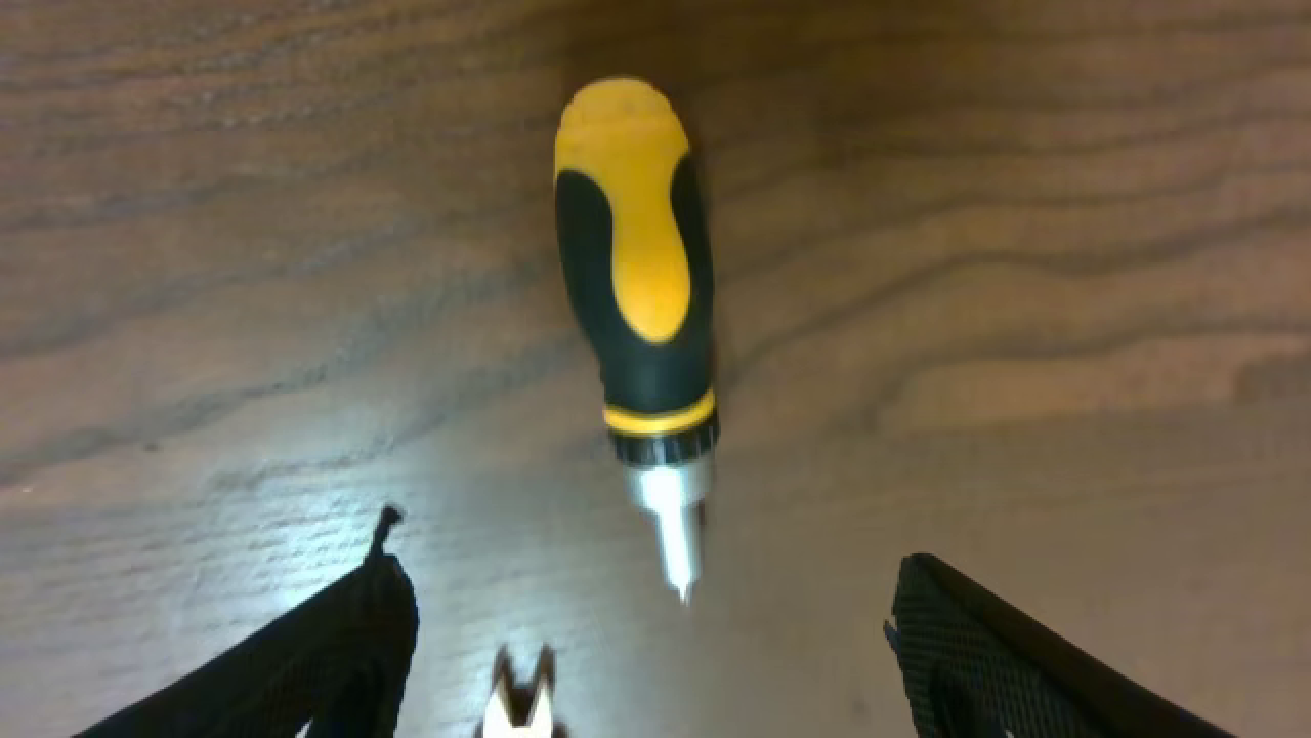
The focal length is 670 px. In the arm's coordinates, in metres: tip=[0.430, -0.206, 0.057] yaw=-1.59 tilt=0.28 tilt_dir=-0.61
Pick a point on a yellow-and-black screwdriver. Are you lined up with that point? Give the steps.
Yellow-and-black screwdriver: at (629, 216)
Spot straight below the gripper: (605, 456)
Error right in the picture ≈ 0.002 m
Error up in the picture ≈ 0.055 m
Picture right, in the arm's axes = (cos(yaw), sin(yaw)) = (cos(-1.59), sin(-1.59)) = (-0.019, -1.000)
Picture up, in the arm's axes = (-sin(yaw), cos(yaw)) = (1.000, -0.019)
Move = error right × picture right + error up × picture up = 0.002 × (-0.019, -1.000) + 0.055 × (1.000, -0.019) = (0.055, -0.003) m
Goal = tip + move = (0.430, -0.206) + (0.055, -0.003) = (0.485, -0.209) m
Length of the move = √(0.055² + (-0.003)²) = 0.055 m
Lined up (within 0.02 m)? 0.055 ≥ 0.02, so no
